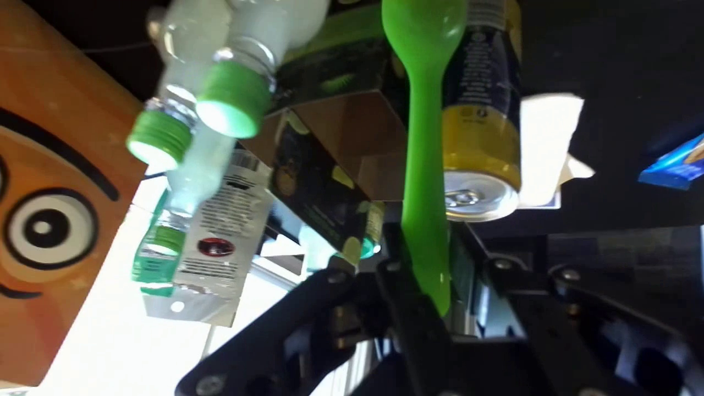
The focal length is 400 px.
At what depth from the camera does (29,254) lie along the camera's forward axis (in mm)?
319

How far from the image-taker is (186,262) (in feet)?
1.334

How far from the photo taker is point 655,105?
31.8 centimetres

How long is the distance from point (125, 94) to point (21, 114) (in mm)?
103

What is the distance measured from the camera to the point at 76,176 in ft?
1.147

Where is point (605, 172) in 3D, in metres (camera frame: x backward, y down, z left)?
(-0.406, -0.028, -0.252)

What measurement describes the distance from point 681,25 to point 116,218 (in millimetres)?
469

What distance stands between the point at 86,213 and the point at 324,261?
0.221 m

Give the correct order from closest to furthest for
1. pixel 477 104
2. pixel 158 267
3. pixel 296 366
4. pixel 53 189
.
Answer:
1. pixel 296 366
2. pixel 477 104
3. pixel 53 189
4. pixel 158 267

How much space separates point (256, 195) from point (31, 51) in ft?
0.766

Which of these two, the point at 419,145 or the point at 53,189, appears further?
the point at 53,189

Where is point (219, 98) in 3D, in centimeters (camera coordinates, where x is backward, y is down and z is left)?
(-15.1, -3.8, 5.0)

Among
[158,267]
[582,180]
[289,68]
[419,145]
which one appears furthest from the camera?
[582,180]

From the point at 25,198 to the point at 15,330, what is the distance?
10.2 cm

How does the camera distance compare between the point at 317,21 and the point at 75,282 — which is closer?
the point at 317,21

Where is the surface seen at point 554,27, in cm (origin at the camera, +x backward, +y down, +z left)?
(-27.5, -11.8, -13.7)

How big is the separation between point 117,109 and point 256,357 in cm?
38.7

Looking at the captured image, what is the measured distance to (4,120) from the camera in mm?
303

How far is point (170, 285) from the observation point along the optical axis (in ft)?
1.289

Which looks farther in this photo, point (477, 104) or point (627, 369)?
point (477, 104)

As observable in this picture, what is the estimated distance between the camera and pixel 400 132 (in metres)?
0.226

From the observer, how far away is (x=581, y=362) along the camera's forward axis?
77mm

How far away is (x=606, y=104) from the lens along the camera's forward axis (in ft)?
1.071
